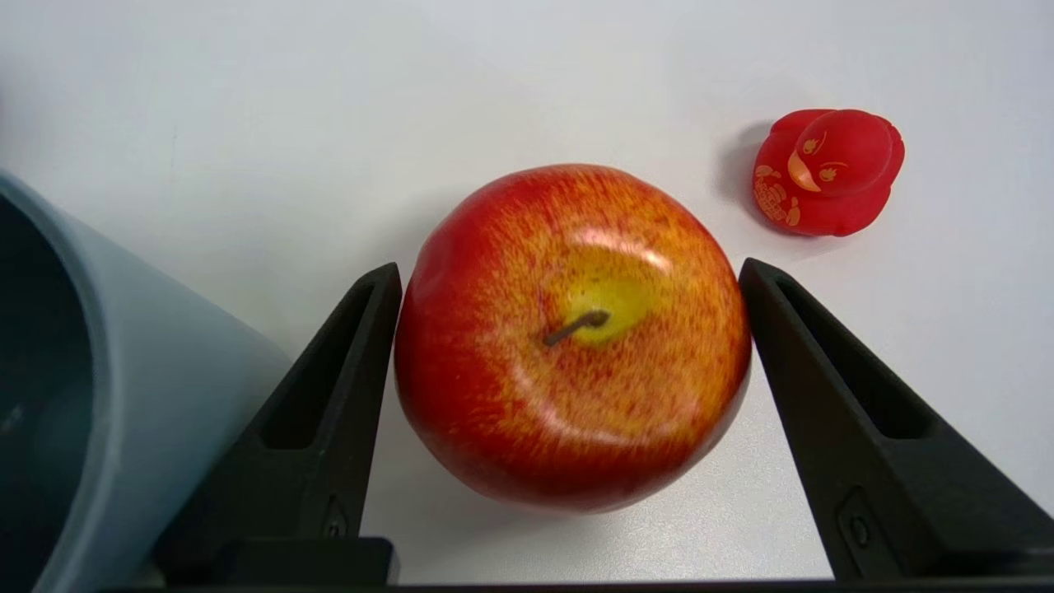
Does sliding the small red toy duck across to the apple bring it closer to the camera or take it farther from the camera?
Closer
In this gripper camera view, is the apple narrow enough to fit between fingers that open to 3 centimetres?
No
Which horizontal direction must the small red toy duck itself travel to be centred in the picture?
Left
